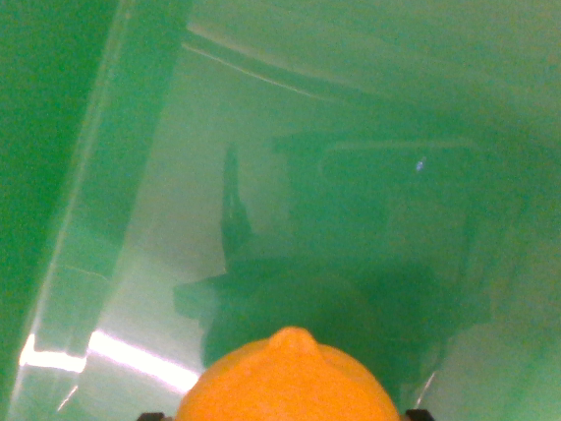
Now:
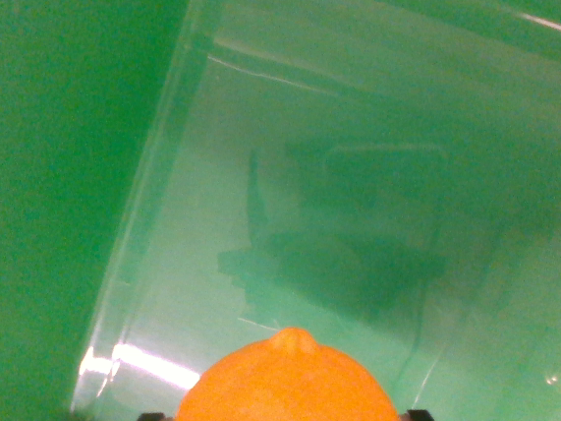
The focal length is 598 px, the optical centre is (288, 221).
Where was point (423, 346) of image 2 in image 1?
[475, 349]
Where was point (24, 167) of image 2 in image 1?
out of view
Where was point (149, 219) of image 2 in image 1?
[107, 177]
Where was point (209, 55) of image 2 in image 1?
out of view
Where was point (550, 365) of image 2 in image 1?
out of view
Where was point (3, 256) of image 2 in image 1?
out of view
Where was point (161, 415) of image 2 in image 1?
on the gripper
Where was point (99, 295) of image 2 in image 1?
[40, 279]
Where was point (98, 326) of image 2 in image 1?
[39, 319]
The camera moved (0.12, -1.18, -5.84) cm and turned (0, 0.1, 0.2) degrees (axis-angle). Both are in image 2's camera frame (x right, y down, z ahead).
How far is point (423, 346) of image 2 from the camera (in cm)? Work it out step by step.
Same point in image 1: (475, 349)
Lens distortion: small
Corrected for the turn = (475, 349) rotated by (0, -0.1, -0.2) degrees = (474, 348)
Shift in x = 474 - 423 = 51 px
Pixels from centre = 474 - 288 = 186 px
Depth = (focal length * move right - pixels from centre * move ahead) / shift = (598 * 0.12 - 186 * (-5.84)) / 51 = (71.76 - (-1086.24)) / 51 = 1158 / 51 = 22.7 cm
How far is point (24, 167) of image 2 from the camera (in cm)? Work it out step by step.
Same point in image 1: out of view, so can't triangulate
Estimated depth ~ 16.5 cm
